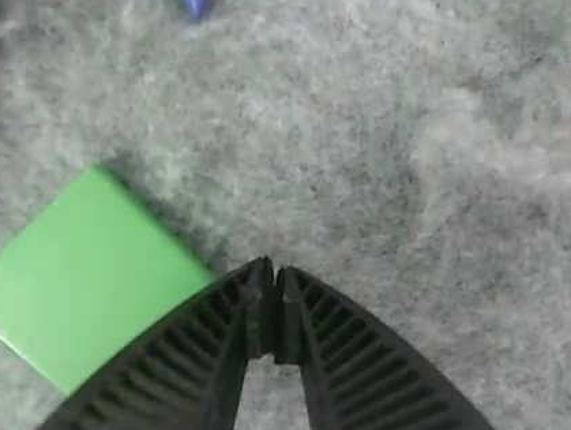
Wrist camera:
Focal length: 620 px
**Is it more than 0.27 meters from the camera to the green square at (78, 294)?**
No.

**distance camera the surface at (259, 197)
[metres]**
0.13

**What's the range from the camera to the surface at (560, 422), in metres?**
0.14

**From the green square at (78, 294), how far is the surface at (560, 422), in metres?**
0.11

**Let me know whether the surface at (132, 105) is farther from the camera than 0.3 meters.**
No.

